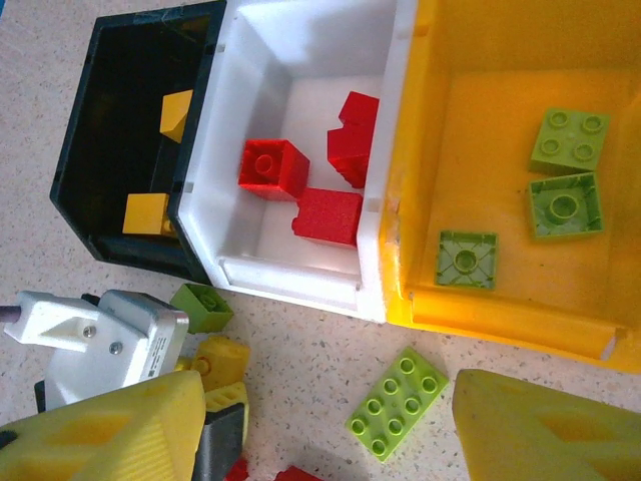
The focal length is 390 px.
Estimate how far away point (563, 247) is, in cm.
21.9
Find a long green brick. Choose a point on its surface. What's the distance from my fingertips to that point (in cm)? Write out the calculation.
Where the fingertips would meet: at (327, 390), depth ≈ 9.3 cm
Long green brick: at (399, 403), depth ≈ 23.1 cm
Ahead = object depth - fingertip depth = 23.1 - 9.3 = 13.8 cm
Right of the fingertips ≈ 4.4 cm
Down from the fingertips ≈ 5.9 cm
Distance = √(ahead² + right² + down²) = √(13.8² + 4.4² + 5.9²) = 15.6 cm
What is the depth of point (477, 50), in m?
0.23
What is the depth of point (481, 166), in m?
0.24
